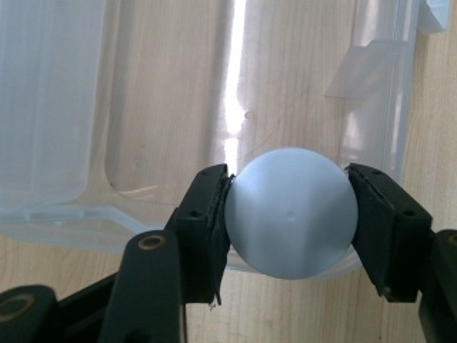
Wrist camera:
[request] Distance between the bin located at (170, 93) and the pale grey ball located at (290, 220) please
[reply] 18.1 cm
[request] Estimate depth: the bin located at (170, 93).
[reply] 23.4 cm
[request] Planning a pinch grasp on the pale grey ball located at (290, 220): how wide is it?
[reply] 3.8 cm
